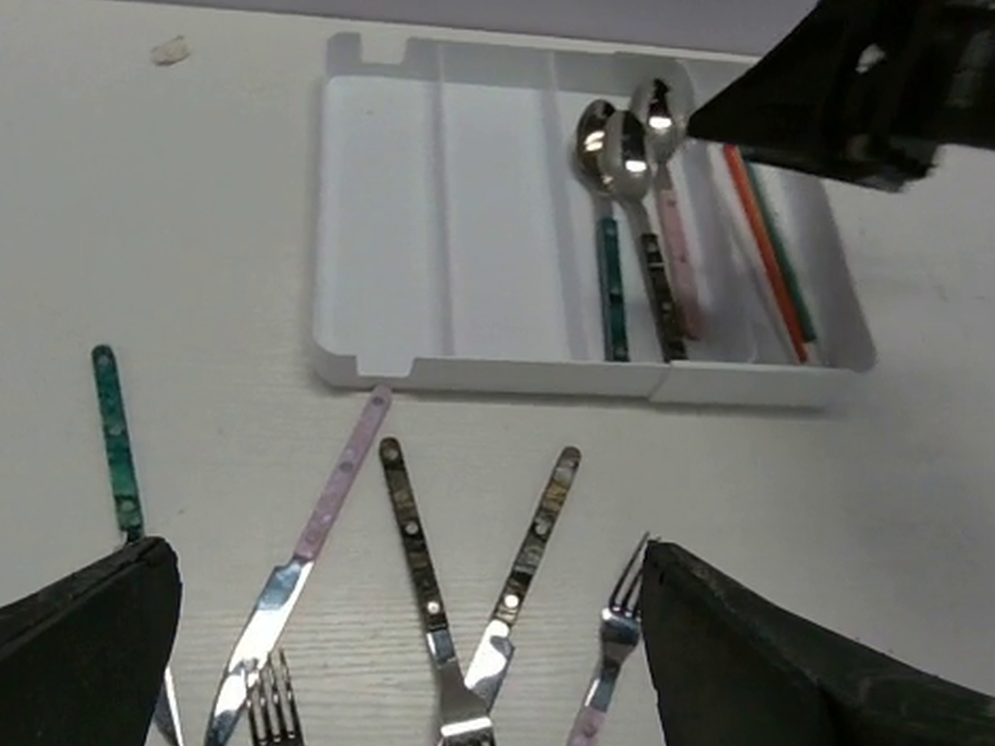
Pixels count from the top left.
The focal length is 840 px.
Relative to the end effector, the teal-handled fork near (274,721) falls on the left.
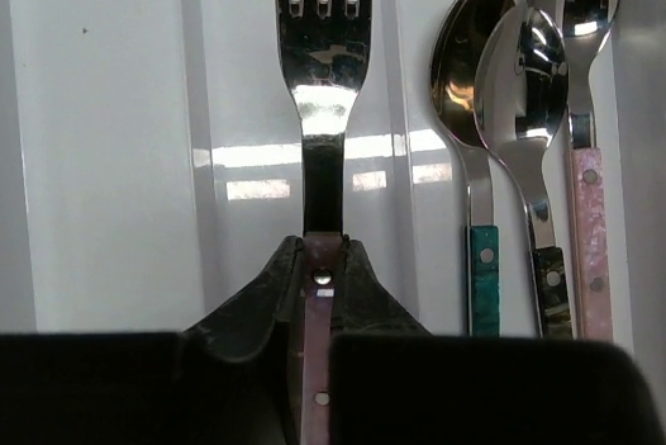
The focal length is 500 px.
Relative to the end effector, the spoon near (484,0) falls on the right.
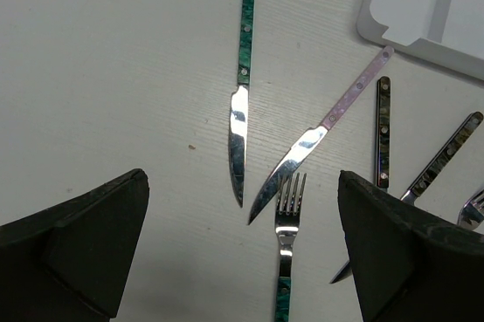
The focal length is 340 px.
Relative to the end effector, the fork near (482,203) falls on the right.
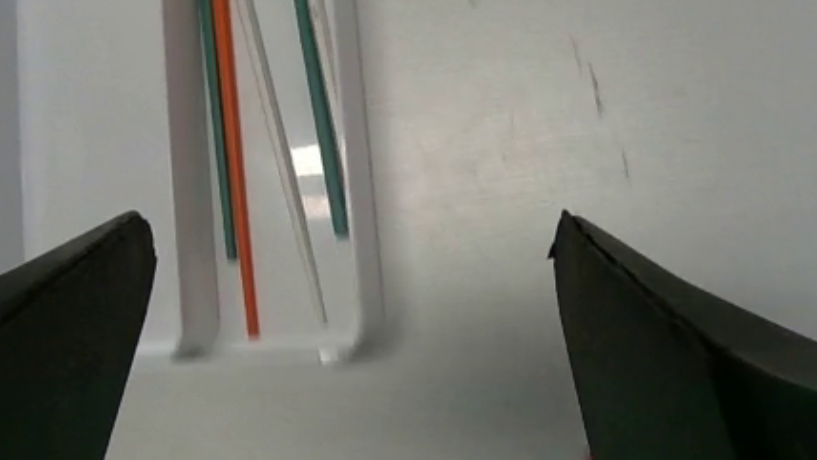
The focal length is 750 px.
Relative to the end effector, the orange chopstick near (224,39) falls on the left.
